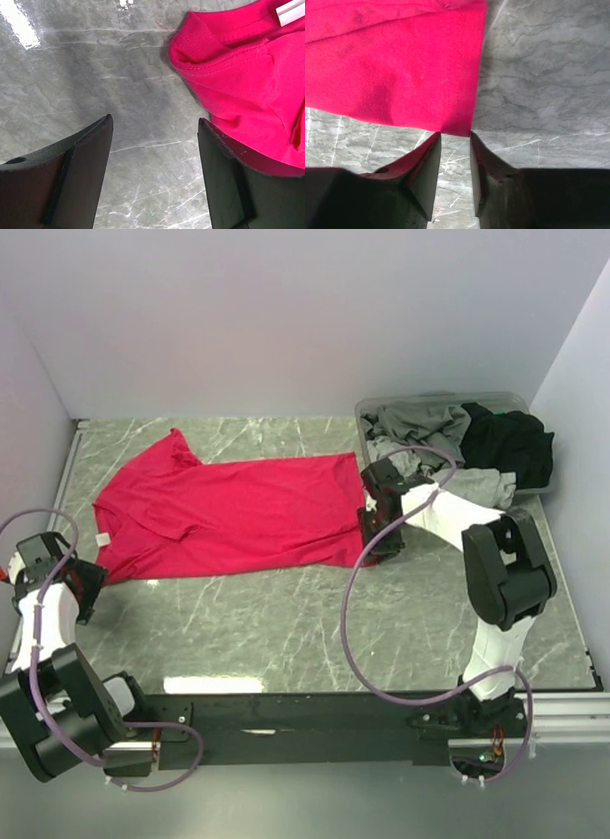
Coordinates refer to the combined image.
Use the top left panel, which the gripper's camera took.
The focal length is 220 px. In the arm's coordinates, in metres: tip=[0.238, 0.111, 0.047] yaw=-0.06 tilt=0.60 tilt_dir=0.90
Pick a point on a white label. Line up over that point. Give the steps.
White label: at (296, 8)
Spot straight below the gripper: (139, 99)
Offset right in the image ≈ 0.117 m
Offset up in the image ≈ 0.072 m
Image right, in the arm's axes = (cos(yaw), sin(yaw)) = (cos(-0.06), sin(-0.06)) = (0.998, -0.060)
Image up, in the arm's axes = (-sin(yaw), cos(yaw)) = (0.060, 0.998)
Move = offset right × image right + offset up × image up = 0.117 × (0.998, -0.060) + 0.072 × (0.060, 0.998) = (0.121, 0.065) m
Goal = tip + move = (0.238, 0.111) + (0.121, 0.065) = (0.359, 0.176) m
Length of the move = √(0.121² + 0.065²) = 0.137 m
Already lined up (within 0.02 m)? 0.137 ≥ 0.02, so no
